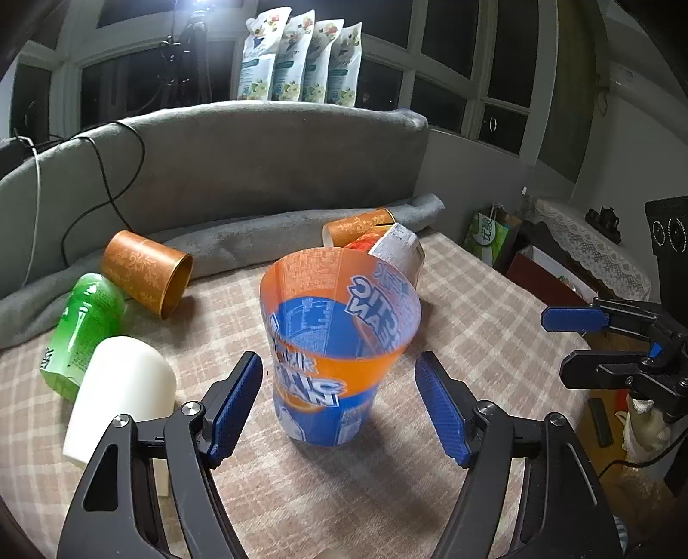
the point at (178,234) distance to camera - 10.9 inches
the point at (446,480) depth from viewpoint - 5.6 inches
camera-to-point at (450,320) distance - 11.2 inches
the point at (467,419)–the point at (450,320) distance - 9.2 inches
